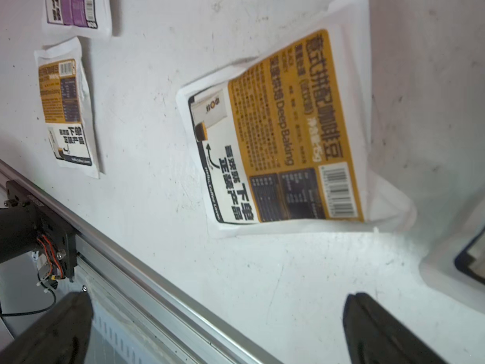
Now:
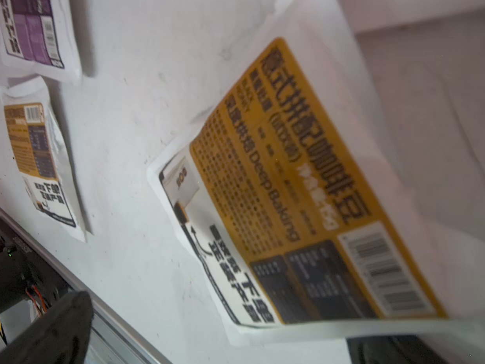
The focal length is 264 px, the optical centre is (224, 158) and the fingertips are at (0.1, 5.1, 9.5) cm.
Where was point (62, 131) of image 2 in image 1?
[89, 82]
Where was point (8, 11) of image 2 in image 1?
out of view
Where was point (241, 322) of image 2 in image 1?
[225, 220]
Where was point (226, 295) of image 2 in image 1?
[219, 199]
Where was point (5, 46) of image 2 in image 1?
[47, 16]
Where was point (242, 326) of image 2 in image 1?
[224, 224]
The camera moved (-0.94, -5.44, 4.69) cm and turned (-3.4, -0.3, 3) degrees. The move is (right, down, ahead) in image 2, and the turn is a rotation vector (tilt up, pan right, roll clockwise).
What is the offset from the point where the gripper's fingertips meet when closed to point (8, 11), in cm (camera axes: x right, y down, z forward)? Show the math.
Match in image 1: out of view, so can't triangulate
Estimated depth ≈ 18.4 cm
Right of the camera ≈ -15.1 cm
Down from the camera ≈ -9.6 cm
From the fingertips = (right, down, depth) − fingertips = (-15.1, -9.6, 18.4) − (0.1, 5.1, 9.5) = (-15.2, -14.7, 8.9) cm
Would closing now pinch that exact spot? no
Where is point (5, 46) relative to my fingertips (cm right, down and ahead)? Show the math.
Match in image 1: (47, 16)
Lens distortion: small, but non-square pixels can throw off triangulation
Estimated depth ≈ 21.0 cm
Right of the camera ≈ -17.5 cm
Down from the camera ≈ -8.3 cm
From the fingertips = (right, down, depth) − fingertips = (-17.5, -8.3, 21.0) − (0.1, 5.1, 9.5) = (-17.6, -13.4, 11.5) cm
Would closing now pinch that exact spot? no
